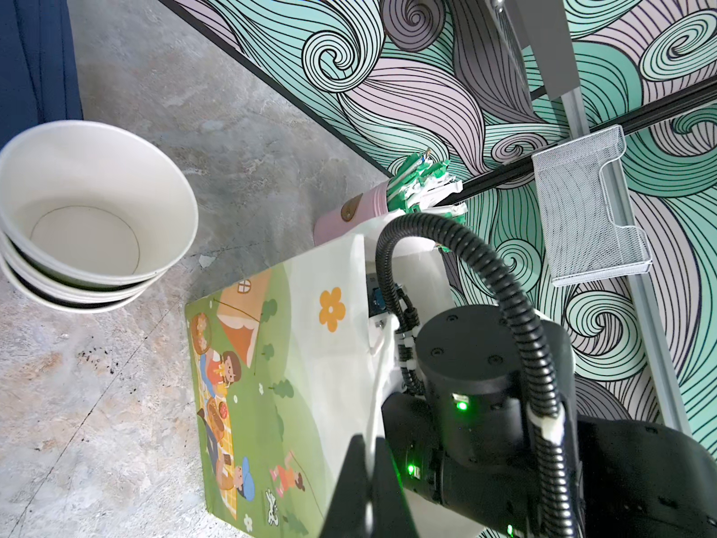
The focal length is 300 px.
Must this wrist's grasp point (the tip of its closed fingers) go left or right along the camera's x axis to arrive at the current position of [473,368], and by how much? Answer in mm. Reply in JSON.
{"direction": "right", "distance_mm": 51}

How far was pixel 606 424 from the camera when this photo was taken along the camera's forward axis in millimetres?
169

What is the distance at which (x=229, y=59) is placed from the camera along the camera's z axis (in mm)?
468

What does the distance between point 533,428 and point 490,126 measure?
692mm

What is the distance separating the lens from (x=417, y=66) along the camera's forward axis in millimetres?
546

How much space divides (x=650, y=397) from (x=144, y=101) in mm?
892

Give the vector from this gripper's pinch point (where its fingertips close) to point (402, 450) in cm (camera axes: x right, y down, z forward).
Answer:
(2.8, 5.8, 10.1)

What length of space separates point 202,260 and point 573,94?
684 mm

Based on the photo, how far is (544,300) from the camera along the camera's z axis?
2.212ft

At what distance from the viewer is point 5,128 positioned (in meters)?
0.227

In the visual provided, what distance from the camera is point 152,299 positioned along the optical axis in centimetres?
32.4

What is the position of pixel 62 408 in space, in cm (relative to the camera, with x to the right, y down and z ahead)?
(-25.3, 11.1, 25.9)

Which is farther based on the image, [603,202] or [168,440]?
[603,202]

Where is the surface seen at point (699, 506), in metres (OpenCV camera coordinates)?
(0.153, 0.099, 0.129)

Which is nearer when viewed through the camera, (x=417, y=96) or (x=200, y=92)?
(x=200, y=92)

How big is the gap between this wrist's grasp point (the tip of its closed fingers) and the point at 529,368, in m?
0.068

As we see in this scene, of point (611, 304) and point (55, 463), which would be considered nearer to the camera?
point (55, 463)

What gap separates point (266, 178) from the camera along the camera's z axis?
1.546 feet

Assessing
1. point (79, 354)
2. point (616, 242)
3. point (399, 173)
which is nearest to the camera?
point (79, 354)

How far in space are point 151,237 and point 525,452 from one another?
0.276m

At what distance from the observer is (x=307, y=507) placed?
0.598ft

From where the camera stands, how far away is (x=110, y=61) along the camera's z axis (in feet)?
1.140

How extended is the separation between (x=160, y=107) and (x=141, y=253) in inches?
8.89

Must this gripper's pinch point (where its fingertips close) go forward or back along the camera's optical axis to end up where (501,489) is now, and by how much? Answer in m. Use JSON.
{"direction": "forward", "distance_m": 0.058}

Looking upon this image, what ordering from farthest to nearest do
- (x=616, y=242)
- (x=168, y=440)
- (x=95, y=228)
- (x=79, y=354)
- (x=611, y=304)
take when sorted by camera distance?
(x=611, y=304) > (x=616, y=242) > (x=168, y=440) > (x=79, y=354) > (x=95, y=228)

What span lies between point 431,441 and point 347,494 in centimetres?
14.0

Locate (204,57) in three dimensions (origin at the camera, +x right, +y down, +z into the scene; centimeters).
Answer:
(-21.8, -28.0, 43.8)
